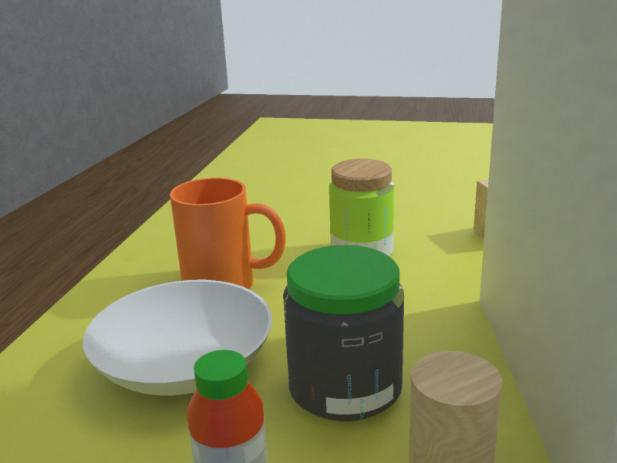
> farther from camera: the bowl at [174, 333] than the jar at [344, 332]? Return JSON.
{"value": true}
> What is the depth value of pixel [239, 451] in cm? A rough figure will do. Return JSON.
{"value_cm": 39}
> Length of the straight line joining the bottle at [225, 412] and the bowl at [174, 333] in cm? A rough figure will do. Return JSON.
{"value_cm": 23}
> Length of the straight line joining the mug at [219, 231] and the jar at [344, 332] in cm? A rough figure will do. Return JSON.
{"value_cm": 21}
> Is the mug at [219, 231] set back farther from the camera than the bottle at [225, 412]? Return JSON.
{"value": true}
